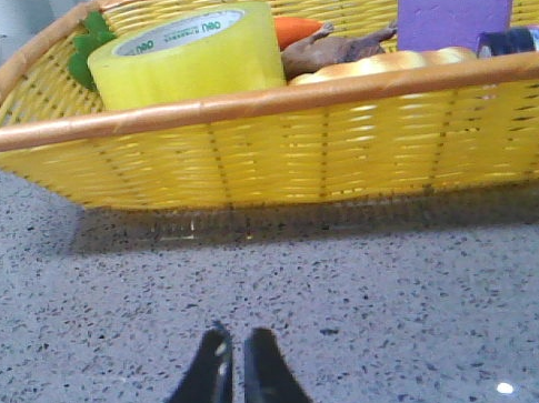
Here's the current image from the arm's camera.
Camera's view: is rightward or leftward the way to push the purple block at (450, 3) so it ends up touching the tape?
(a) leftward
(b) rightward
a

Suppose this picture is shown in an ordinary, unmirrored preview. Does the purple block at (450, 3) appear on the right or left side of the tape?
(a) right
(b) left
a

